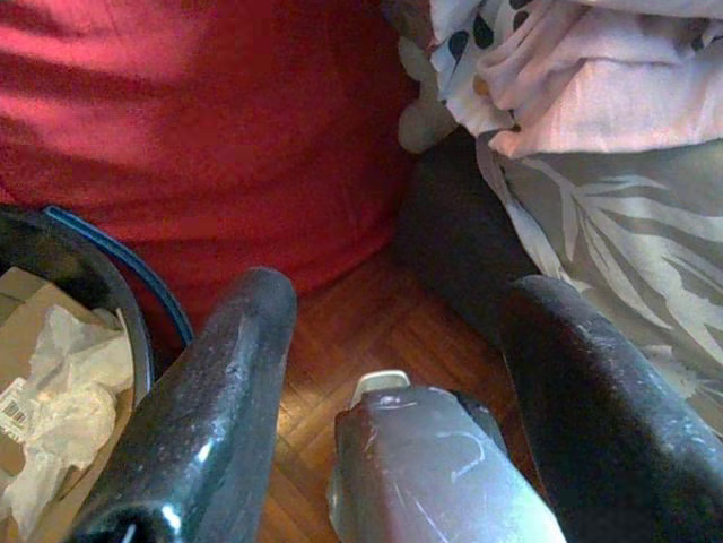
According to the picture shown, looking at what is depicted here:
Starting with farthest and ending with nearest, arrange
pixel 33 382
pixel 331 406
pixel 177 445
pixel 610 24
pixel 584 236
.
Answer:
pixel 331 406
pixel 33 382
pixel 584 236
pixel 610 24
pixel 177 445

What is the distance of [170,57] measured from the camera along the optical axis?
0.271m

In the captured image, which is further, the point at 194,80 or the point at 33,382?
the point at 33,382

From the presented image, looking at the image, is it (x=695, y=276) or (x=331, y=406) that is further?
(x=331, y=406)

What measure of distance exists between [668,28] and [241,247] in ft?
1.208

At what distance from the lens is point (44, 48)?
0.227m

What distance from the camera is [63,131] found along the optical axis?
26.9 cm

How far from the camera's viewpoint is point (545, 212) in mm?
347

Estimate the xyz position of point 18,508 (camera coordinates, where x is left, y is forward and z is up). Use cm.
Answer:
(25.7, 34.1, -17.7)

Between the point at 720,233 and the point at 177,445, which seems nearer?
the point at 177,445

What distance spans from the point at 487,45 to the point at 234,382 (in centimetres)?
26.7

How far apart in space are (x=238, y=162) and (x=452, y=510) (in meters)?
0.314

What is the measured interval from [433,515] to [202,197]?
31.5cm

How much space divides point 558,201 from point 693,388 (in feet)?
0.580

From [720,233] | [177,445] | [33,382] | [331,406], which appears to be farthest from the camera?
[331,406]

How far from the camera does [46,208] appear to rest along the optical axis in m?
0.318

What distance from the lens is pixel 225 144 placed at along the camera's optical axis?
34.9 centimetres

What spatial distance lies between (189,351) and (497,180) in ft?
1.148

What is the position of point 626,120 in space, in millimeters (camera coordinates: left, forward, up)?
(-136, 232, 78)

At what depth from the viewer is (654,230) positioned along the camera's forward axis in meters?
0.286

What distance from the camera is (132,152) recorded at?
30.6cm

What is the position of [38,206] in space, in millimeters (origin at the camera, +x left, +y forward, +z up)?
(227, 318, 46)

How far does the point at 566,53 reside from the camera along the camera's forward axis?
22.8cm
